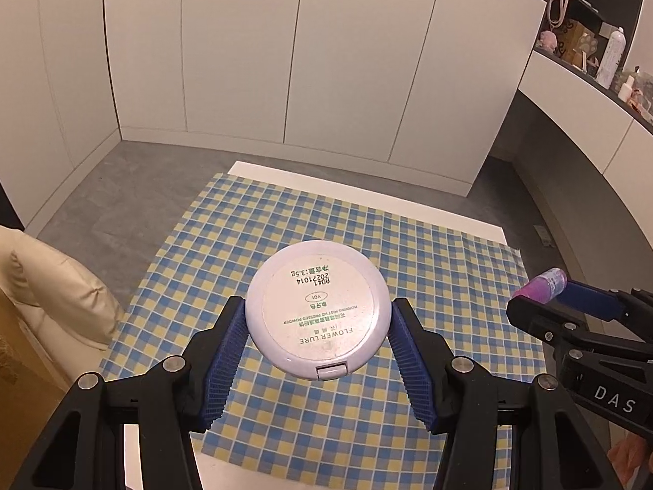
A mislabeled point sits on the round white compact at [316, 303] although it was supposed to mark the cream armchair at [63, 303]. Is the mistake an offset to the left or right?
right
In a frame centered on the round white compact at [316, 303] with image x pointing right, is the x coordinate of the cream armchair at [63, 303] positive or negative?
negative
